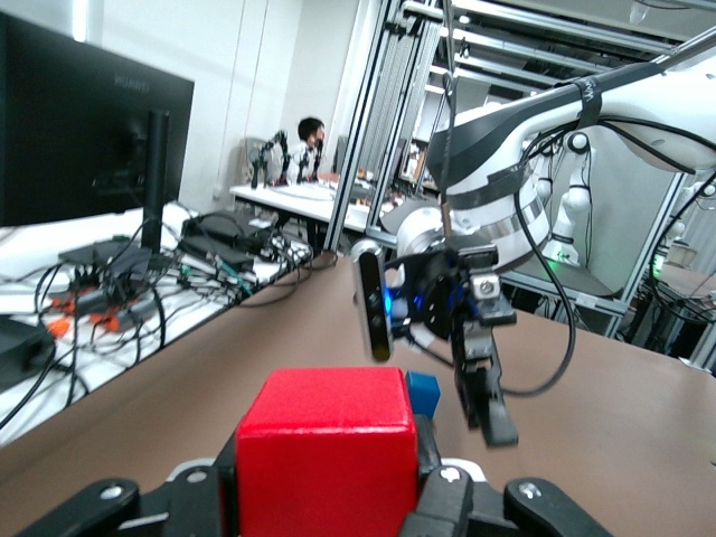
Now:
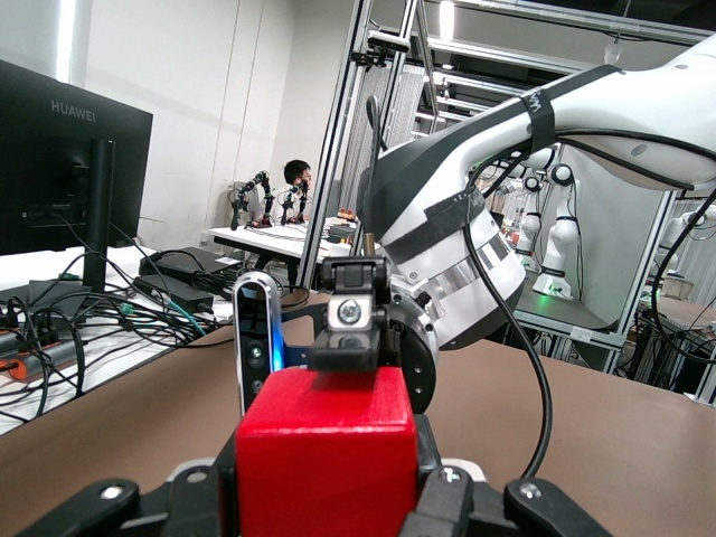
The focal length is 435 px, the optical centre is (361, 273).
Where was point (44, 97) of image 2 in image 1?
[107, 72]
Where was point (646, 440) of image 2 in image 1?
[643, 398]
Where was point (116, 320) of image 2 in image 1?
[175, 281]
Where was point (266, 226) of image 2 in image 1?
[283, 185]
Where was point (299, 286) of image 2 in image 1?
[327, 249]
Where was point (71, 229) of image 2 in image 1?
[132, 196]
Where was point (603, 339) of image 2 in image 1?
[607, 305]
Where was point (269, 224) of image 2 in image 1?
[285, 183]
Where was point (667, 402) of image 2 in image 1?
[663, 365]
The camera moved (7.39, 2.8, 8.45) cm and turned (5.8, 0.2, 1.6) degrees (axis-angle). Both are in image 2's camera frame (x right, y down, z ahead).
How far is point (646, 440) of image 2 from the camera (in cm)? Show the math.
In image 1: (643, 398)
Lens distortion: small
Without the rotation = (643, 398) rotated by (-5.8, -0.2, -1.6) degrees = (655, 439)
Shift in x = 655 - 646 = 9 px, too small to triangulate
Estimated depth ≈ 84.7 cm
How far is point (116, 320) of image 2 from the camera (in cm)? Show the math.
In image 1: (175, 281)
Lens distortion: small
Without the rotation = (175, 281) rotated by (-5.8, -0.2, -1.6) degrees = (173, 331)
Shift in x = 173 - 116 = 57 px
Pixels from centre = 173 - 361 = -188 px
Depth = (focal length · move right - pixels from centre · move ahead) / shift = (435 · 7.39 - (-188) · 8.45) / 57 = (3214.65 - (-1588.6)) / 57 = 4803.25 / 57 = 84.3 cm
